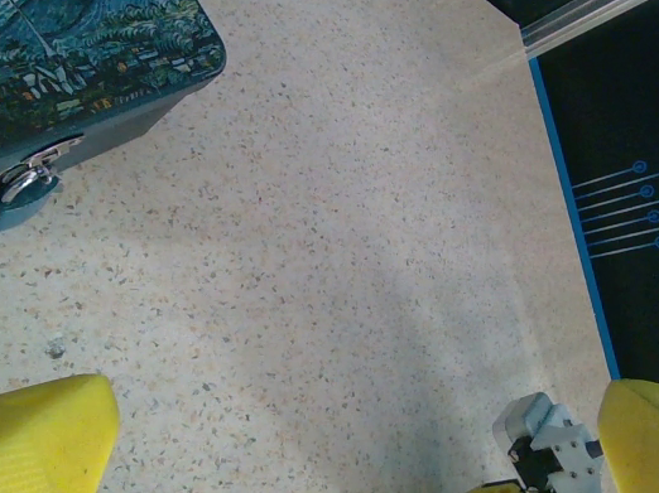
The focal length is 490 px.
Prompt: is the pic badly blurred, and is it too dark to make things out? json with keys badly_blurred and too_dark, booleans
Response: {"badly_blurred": false, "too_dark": false}

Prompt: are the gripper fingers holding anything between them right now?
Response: No, there's nothing held between the fingers.

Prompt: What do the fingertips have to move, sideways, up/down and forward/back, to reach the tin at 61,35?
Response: 101 mm left, 54 mm up and 107 mm forward

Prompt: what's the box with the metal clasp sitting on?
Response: It's sitting on a pale speckled surface.

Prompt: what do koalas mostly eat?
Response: Koalas mostly eat eucalyptus leaves.

